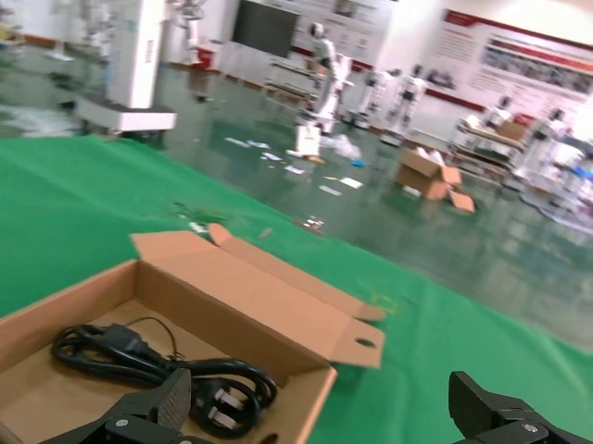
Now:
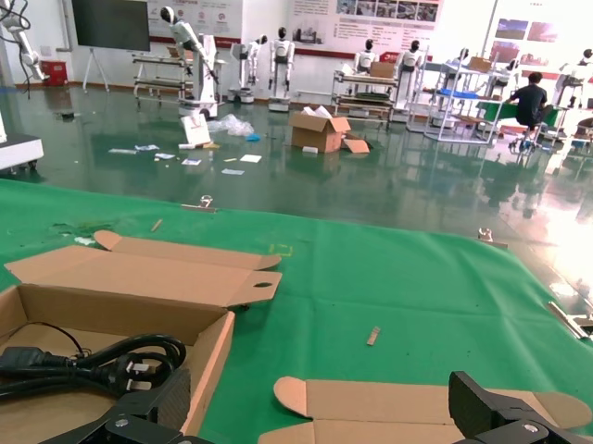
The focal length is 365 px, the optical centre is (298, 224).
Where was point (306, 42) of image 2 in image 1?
[438, 84]
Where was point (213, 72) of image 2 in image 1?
[340, 92]
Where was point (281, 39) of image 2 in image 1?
[414, 76]
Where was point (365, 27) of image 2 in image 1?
[506, 83]
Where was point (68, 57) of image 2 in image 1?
[218, 49]
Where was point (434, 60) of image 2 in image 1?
[574, 135]
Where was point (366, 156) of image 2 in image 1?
[468, 215]
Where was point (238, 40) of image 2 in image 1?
[371, 67]
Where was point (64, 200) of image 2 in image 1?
[188, 180]
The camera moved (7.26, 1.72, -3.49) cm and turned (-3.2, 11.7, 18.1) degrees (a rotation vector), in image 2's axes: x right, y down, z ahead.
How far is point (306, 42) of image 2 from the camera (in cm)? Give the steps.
In image 1: (438, 84)
Lens distortion: small
Without the rotation = (438, 84) rotated by (3.2, -11.7, -18.1) degrees = (310, 42)
Disparity in x = 310 − 306 = 4 px, too small to triangulate
Estimated depth ≈ 546.4 cm
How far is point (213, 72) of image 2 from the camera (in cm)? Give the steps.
In image 1: (340, 92)
Lens distortion: small
Without the rotation = (340, 92) rotated by (3.2, -11.7, -18.1) degrees = (219, 72)
Disparity in x = 219 − 213 = 6 px, too small to triangulate
Estimated depth ≈ 507.6 cm
